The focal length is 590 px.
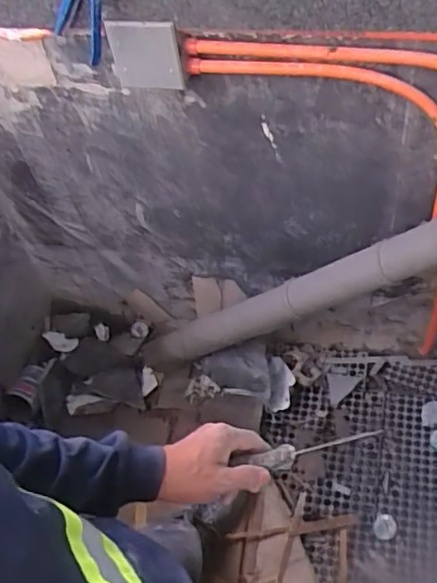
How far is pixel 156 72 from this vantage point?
1022 mm

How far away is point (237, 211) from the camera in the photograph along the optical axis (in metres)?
1.398

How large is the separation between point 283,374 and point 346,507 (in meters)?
0.394

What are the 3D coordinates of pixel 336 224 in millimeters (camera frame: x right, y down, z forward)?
(274, -154, 1359)

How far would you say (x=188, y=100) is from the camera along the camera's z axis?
1138 millimetres

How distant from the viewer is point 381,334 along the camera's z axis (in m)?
1.678

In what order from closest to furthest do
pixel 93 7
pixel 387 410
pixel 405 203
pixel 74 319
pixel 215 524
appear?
1. pixel 93 7
2. pixel 405 203
3. pixel 215 524
4. pixel 387 410
5. pixel 74 319

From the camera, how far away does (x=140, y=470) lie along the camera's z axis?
573 mm

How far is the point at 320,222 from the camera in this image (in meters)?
1.366

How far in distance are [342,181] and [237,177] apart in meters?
0.231

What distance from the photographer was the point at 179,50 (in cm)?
100.5

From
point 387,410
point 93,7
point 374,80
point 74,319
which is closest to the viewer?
point 93,7

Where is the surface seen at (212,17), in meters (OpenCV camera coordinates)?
(-0.009, -0.434, 0.939)

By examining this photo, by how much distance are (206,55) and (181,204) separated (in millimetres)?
444

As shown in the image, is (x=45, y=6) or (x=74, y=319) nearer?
(x=45, y=6)

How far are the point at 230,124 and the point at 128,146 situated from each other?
0.783 ft

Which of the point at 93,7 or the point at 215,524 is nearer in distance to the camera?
the point at 93,7

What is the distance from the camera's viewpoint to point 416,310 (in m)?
1.553

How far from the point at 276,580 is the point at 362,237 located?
828mm

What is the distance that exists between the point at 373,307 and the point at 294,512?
0.572 meters

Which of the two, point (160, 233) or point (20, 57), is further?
point (160, 233)

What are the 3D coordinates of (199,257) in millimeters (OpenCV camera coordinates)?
(-51, -91, 1565)

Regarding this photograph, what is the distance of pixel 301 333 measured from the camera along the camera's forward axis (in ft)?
5.874
